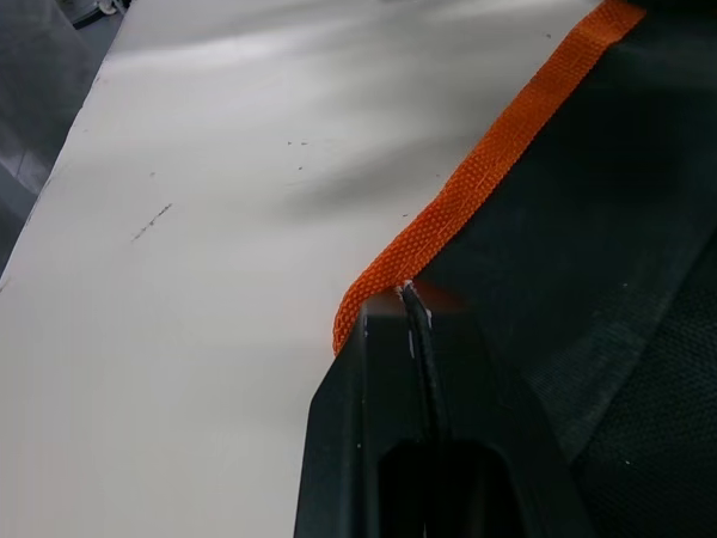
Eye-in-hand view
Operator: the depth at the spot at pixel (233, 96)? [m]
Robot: roughly 0.153 meters
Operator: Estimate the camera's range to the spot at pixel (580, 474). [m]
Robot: roughly 0.079 meters
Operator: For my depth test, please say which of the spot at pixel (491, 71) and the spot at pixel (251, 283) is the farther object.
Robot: the spot at pixel (491, 71)
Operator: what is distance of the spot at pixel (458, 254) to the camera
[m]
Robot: roughly 0.106 meters
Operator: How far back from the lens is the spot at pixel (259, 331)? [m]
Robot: roughly 0.100 meters
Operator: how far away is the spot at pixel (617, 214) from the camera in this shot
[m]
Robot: roughly 0.106 meters
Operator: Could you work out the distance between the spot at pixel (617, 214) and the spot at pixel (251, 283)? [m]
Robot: roughly 0.086 meters
